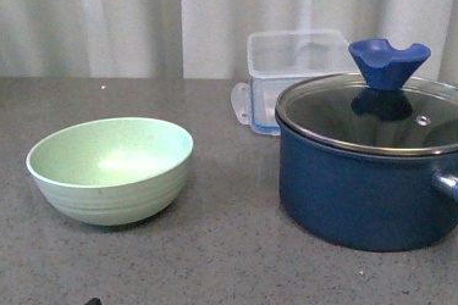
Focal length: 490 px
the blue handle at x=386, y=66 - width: 4.7 cm
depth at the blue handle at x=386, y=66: 34.9 cm
